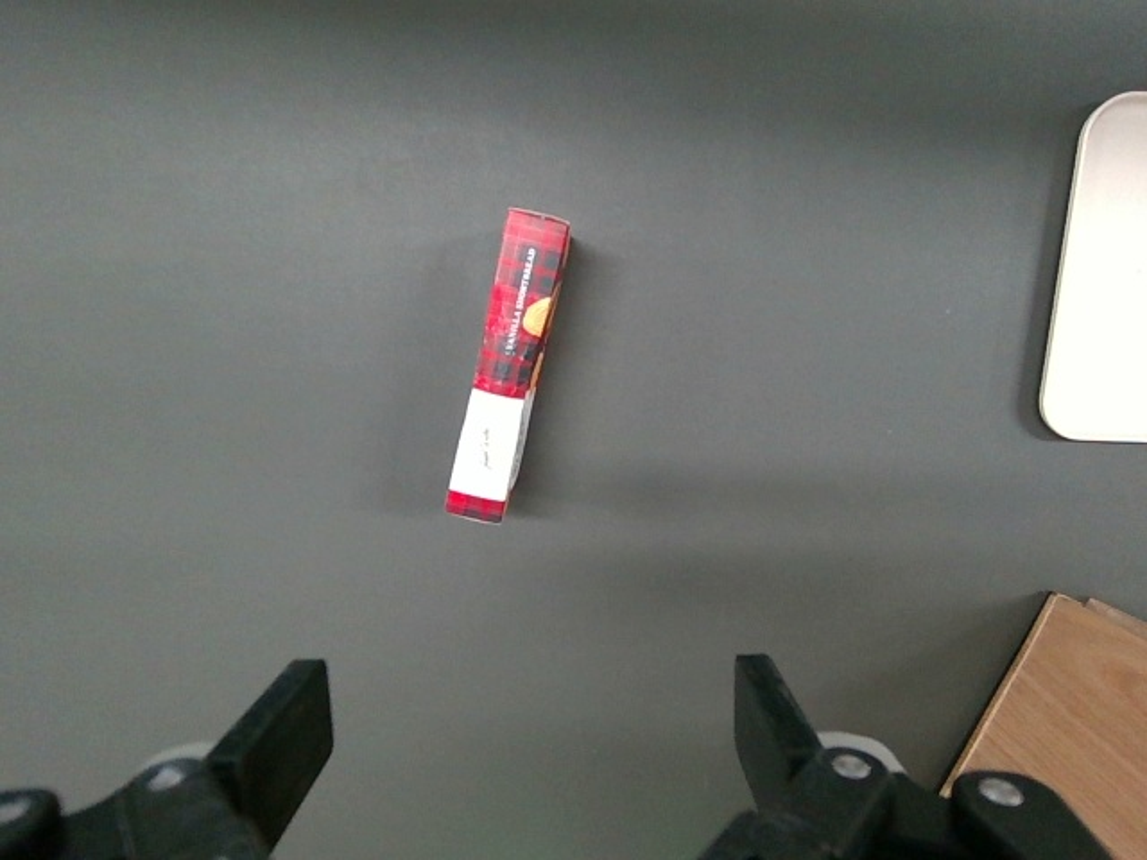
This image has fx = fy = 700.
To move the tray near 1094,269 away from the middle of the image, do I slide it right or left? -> Right.
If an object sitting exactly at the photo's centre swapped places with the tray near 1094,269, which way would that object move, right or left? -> Right.
